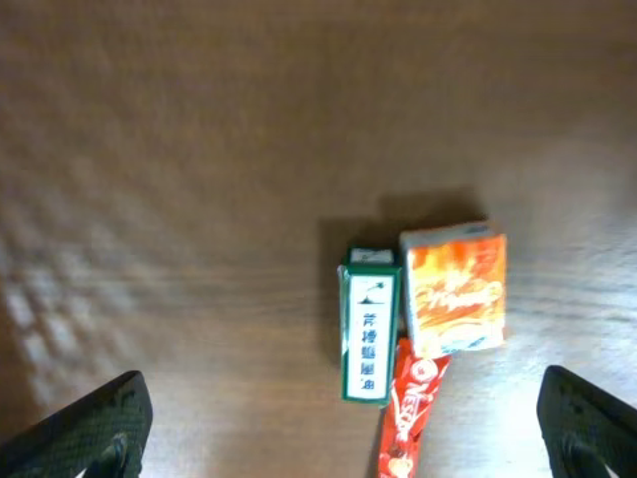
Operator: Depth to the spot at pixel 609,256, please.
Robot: Approx. 24.6 centimetres.
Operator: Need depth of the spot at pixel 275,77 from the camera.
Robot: Approx. 22.2 centimetres.
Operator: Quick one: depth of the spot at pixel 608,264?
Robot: Approx. 24.8 centimetres.
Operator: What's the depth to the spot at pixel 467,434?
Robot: Approx. 30.7 centimetres.
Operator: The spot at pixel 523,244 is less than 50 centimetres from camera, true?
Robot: Yes.
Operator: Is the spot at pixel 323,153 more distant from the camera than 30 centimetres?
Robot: No.
